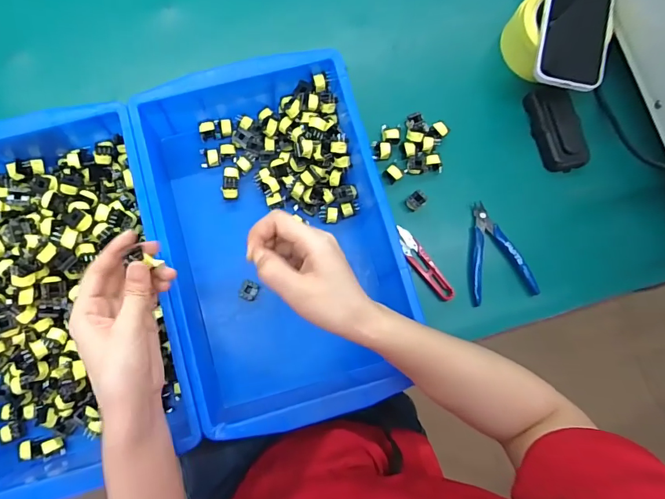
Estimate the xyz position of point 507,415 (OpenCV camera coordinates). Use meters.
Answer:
(0.144, 0.139, 0.372)

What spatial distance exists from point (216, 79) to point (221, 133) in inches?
2.74

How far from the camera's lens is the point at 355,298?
0.335m

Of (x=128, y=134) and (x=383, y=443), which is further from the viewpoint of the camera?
(x=383, y=443)

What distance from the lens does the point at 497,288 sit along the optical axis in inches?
21.08

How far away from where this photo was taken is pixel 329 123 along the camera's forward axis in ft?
1.529

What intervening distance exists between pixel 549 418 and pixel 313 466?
25.3 cm

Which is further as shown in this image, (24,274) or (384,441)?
(384,441)

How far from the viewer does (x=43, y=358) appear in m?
0.394

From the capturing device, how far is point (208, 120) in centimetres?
49.6

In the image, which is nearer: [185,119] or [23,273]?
[23,273]

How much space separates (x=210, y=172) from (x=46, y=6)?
0.380 metres

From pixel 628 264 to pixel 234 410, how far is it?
1.647ft

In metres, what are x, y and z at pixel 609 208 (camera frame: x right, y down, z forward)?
(0.331, -0.049, 0.556)

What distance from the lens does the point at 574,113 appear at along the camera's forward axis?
0.543 m

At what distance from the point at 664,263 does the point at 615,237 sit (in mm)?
55

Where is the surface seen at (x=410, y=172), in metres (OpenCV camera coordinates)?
(0.091, -0.092, 0.528)

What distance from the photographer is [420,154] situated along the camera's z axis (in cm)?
52.3

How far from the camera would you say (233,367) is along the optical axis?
0.470 meters

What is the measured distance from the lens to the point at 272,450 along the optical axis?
21.30 inches

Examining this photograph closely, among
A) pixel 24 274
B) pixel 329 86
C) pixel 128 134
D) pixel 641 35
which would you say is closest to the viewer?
pixel 24 274

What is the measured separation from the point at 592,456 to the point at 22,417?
0.525 m

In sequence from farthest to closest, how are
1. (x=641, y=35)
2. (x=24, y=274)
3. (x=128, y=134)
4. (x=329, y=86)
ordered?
(x=641, y=35) > (x=329, y=86) > (x=128, y=134) > (x=24, y=274)
